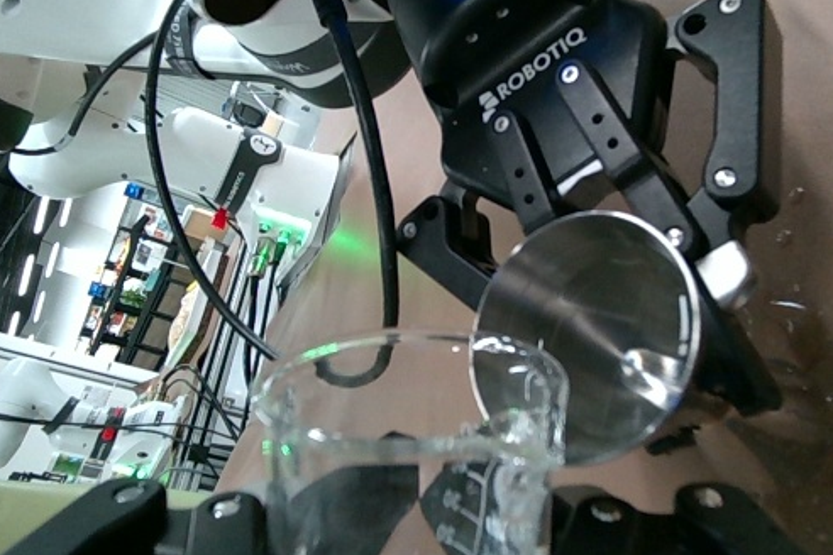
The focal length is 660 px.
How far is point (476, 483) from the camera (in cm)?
10.7
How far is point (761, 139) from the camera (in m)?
0.150
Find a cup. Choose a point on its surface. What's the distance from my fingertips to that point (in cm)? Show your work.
Where the fingertips would meet: pixel (436, 451), depth ≈ 16.4 cm
Cup: pixel (410, 489), depth ≈ 10.4 cm
Forward = object depth - fingertip depth = 10.4 - 16.4 = -6.0 cm
Right of the fingertips ≈ 0.0 cm
Down from the fingertips ≈ -1.5 cm
Straight-line distance = √(forward² + right² + down²) = √((-6.0)² + 0.0² + (-1.5)²) = 6.2 cm
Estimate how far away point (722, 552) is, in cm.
10.2
